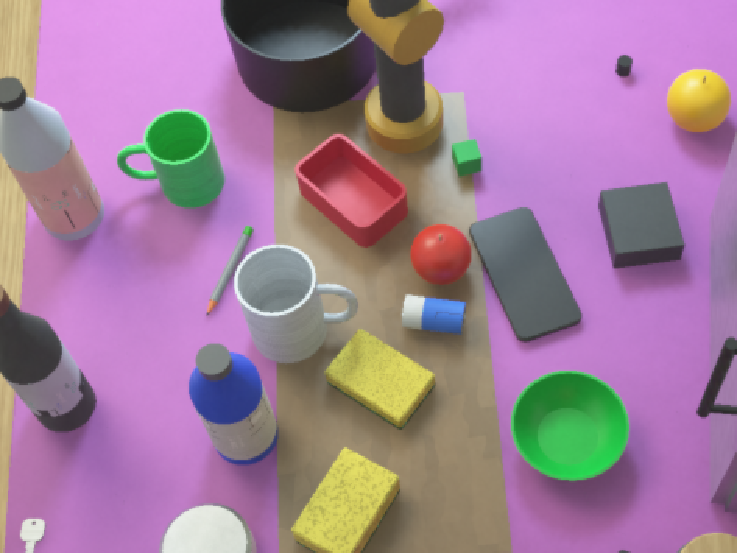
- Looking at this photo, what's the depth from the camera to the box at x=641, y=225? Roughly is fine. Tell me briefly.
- Estimated at 1.3 metres.
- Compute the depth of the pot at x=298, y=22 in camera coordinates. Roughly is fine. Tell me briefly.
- Depth: 1.5 metres.
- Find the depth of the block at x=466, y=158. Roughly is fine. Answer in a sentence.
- It's roughly 1.3 metres from the lens.
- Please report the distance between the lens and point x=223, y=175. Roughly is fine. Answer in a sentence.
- It's 1.4 metres away.
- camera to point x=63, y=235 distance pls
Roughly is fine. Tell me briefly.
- Roughly 1.3 metres.
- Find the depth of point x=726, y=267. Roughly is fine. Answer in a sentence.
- The depth is 1.2 metres.
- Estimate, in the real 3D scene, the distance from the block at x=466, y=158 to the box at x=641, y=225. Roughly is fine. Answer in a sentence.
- I get 0.2 metres.
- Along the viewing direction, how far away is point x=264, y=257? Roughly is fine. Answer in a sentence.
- The camera is 1.2 metres from point x=264, y=257.
